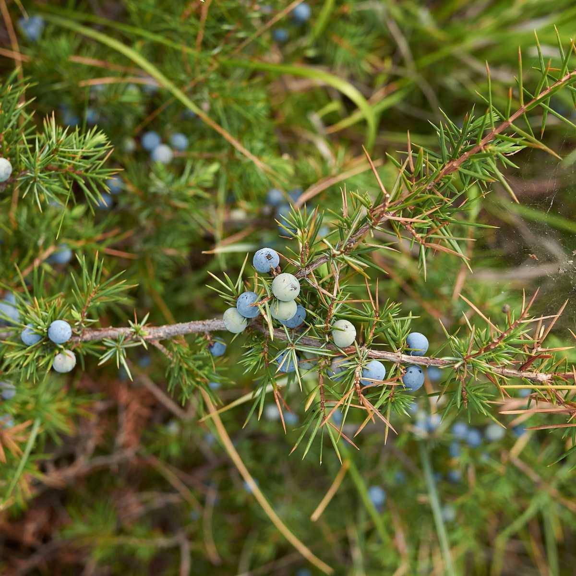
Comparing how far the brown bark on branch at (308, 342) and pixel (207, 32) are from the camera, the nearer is the brown bark on branch at (308, 342).
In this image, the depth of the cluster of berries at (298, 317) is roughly 23.7 cm.
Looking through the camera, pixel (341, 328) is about 23.1 cm away.
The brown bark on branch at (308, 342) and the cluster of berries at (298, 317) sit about 0.9 cm from each other.
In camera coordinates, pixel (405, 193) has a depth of 23.4 cm.
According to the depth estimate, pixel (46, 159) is 26.0 cm from the camera.
